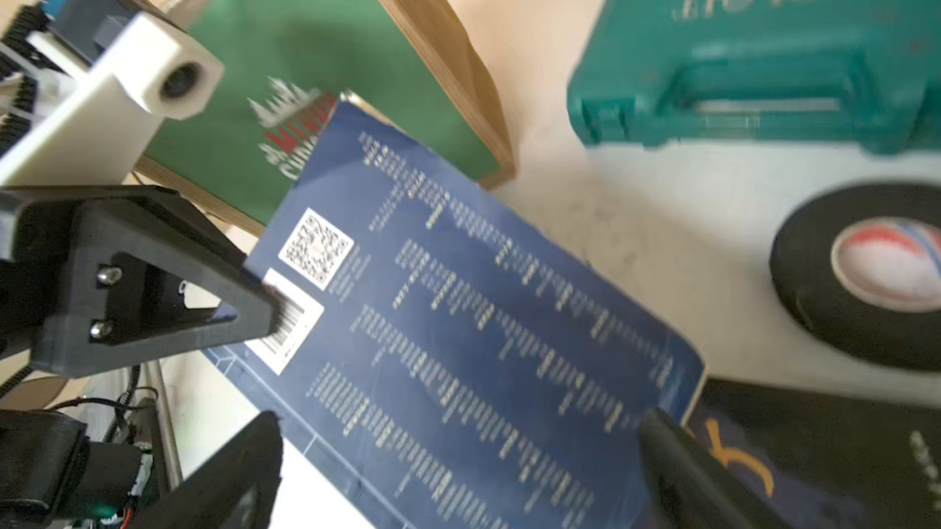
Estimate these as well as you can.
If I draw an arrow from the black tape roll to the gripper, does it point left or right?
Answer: Left.
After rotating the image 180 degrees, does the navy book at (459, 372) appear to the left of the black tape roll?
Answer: No.
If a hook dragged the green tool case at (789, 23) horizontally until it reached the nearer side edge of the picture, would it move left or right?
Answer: Right.
